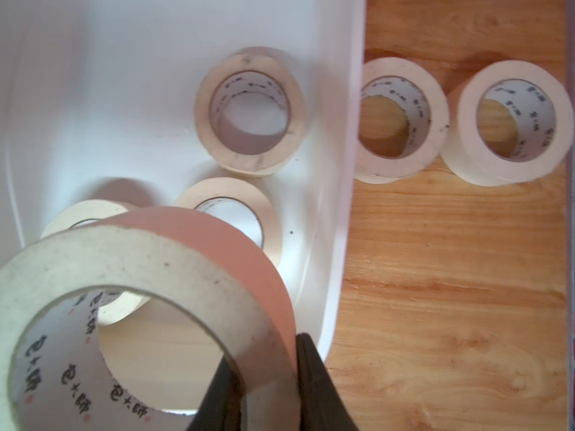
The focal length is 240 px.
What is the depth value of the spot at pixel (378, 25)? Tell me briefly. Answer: 29.2 centimeters.
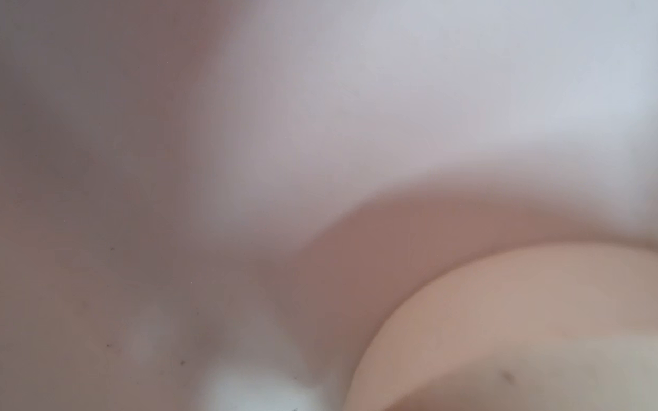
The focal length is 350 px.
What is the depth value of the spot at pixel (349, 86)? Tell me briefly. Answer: 7.7 centimeters.
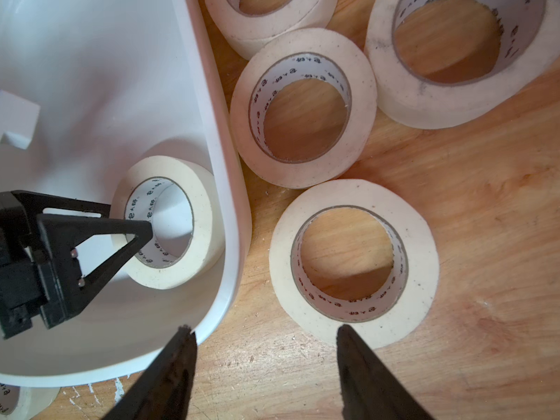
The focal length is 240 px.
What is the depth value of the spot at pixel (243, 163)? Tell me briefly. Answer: 22.9 centimeters.
